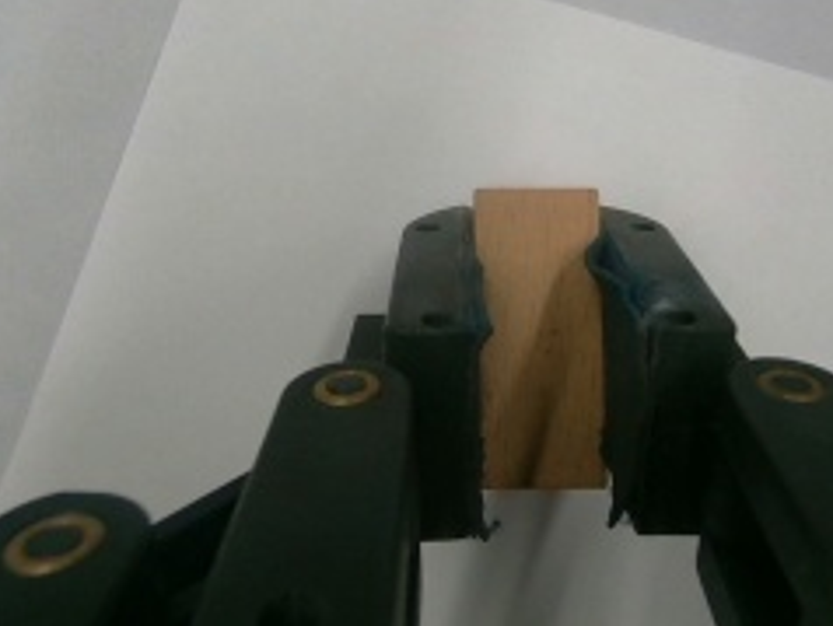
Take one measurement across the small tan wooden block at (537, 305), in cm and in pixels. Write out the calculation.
Physical size ≈ 3.8 cm
Opposite edges: (534, 188), (544, 489)
Apparent size = √((544 − 534)² + (489 − 188)²) = 301 px
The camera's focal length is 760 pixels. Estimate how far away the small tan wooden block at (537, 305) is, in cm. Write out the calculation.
Depth = focal length × physical size / apparent size = 760 × 3.8 / 301 = 9.6 cm
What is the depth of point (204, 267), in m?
0.109
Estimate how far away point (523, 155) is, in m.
0.114
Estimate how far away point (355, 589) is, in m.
0.053
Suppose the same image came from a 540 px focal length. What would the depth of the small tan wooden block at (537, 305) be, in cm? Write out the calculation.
Depth = focal length × physical size / apparent size = 540 × 3.8 / 301 = 6.8 cm
